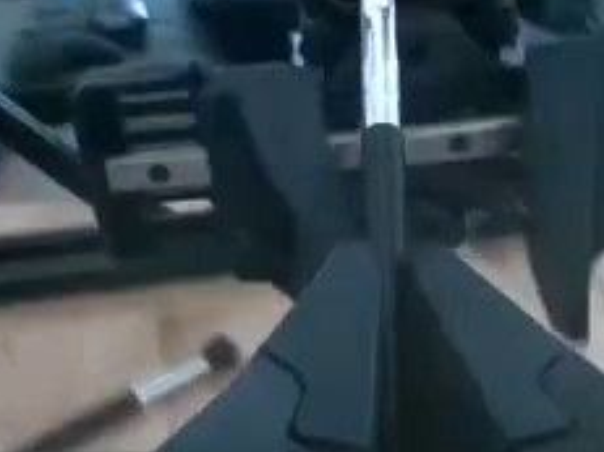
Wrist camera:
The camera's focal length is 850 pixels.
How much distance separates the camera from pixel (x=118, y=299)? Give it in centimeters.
It's 56.1 centimeters away.
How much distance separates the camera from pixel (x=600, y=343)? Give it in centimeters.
It's 49.3 centimeters away.
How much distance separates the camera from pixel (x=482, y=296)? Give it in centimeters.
It's 8.9 centimeters away.
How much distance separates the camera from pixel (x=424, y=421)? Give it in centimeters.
It's 8.9 centimeters away.
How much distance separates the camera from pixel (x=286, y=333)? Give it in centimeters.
It's 8.0 centimeters away.
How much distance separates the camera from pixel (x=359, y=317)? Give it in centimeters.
It's 8.3 centimeters away.
